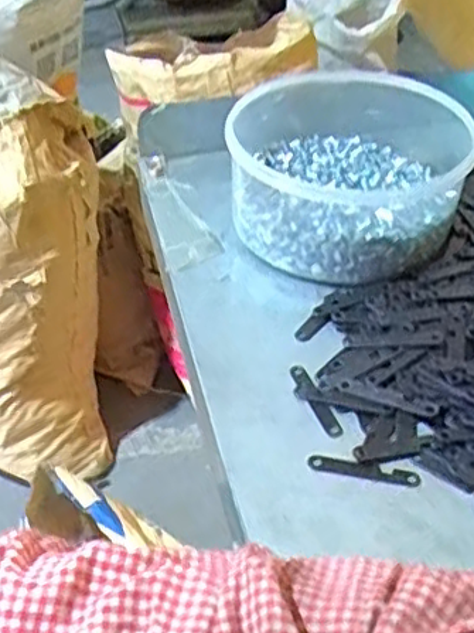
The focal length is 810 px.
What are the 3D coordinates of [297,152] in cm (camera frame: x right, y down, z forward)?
(4.0, -11.0, 56.1)

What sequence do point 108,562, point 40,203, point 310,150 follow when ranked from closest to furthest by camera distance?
point 108,562 → point 310,150 → point 40,203

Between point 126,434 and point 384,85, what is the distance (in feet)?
3.409

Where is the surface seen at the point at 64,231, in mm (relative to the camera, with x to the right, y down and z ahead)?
(-259, -127, 1218)

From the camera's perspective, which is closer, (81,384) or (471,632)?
(471,632)

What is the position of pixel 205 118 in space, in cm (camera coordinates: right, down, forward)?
(-2.4, -14.9, 62.7)

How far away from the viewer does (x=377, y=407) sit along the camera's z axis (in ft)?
1.365

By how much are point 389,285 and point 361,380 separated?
0.079 meters

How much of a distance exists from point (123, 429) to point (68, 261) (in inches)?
14.63

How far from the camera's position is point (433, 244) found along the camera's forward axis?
50.7 centimetres

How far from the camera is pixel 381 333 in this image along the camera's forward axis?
453 mm

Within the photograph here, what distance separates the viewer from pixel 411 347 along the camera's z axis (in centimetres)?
44.4

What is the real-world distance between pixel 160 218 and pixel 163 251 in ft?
0.126

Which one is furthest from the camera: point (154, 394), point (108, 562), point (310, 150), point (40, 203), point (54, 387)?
point (154, 394)

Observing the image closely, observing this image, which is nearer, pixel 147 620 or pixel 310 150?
pixel 147 620

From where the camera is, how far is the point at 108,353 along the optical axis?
1618mm

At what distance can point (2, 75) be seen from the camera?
1.364 meters

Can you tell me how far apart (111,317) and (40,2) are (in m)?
0.577

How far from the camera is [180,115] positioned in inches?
24.39

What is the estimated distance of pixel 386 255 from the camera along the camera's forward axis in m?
0.487

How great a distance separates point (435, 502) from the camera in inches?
14.87

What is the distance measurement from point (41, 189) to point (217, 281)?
0.749 meters

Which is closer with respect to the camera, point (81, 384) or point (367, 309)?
point (367, 309)
